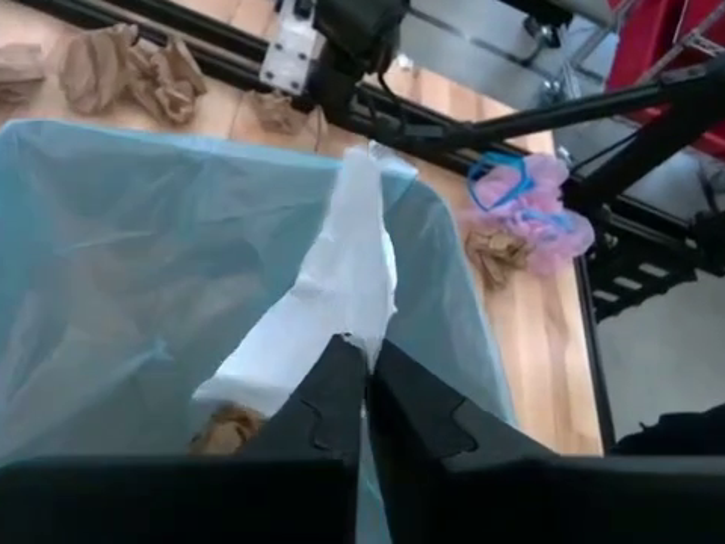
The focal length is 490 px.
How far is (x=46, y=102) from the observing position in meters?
0.439

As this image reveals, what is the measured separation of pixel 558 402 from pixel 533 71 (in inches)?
100.47

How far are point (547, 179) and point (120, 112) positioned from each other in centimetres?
46.9

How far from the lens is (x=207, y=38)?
1.818 ft

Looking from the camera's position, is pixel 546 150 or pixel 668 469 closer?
pixel 668 469

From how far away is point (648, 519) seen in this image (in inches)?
1.49

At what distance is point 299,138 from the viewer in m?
0.544

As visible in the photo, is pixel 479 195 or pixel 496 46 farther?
pixel 496 46

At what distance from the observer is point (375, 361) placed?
0.091 m

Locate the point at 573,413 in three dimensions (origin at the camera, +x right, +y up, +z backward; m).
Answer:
(0.222, -0.150, -0.534)

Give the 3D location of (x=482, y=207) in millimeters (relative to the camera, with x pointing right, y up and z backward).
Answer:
(134, 72, -567)

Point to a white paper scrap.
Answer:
(343, 272)

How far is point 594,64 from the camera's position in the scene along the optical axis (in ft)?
7.634

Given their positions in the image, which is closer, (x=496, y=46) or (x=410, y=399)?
(x=410, y=399)

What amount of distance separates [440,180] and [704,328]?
2.129 m

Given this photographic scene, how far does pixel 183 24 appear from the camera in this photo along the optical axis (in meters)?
0.545

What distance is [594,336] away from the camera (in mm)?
607

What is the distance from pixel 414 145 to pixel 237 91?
0.220 m
